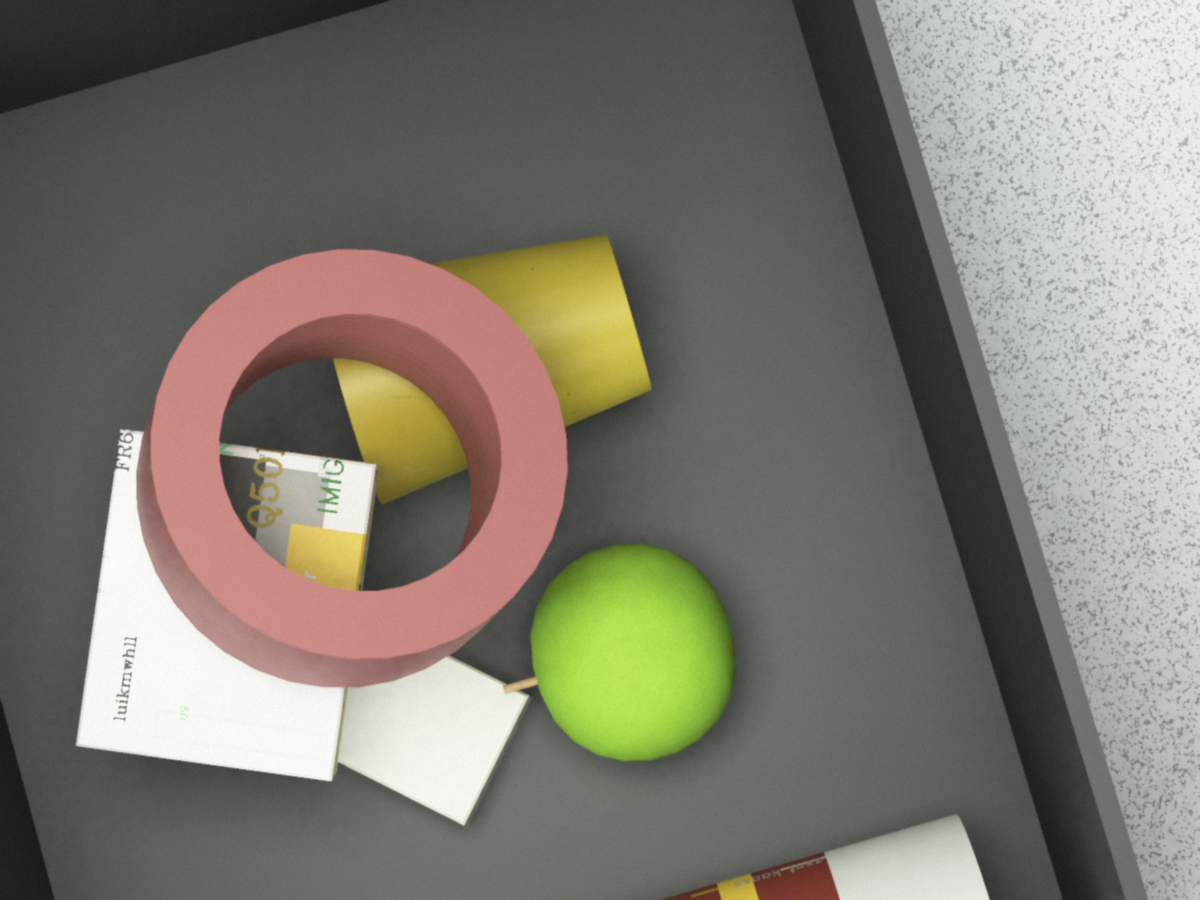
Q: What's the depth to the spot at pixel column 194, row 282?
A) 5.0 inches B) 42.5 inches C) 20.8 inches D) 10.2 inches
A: B
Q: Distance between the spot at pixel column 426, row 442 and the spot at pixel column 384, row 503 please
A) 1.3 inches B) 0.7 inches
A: A
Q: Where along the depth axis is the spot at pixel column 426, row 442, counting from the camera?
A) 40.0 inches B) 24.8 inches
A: A
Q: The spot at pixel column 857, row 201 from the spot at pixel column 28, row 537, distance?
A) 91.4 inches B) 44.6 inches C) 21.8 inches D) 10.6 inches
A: D
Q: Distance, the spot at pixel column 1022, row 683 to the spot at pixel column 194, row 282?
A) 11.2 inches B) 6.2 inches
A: A
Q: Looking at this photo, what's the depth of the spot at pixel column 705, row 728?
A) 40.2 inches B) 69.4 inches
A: A
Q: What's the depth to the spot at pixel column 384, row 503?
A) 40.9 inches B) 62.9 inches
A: A
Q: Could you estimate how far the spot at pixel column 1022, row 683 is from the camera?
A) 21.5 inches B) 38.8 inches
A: B
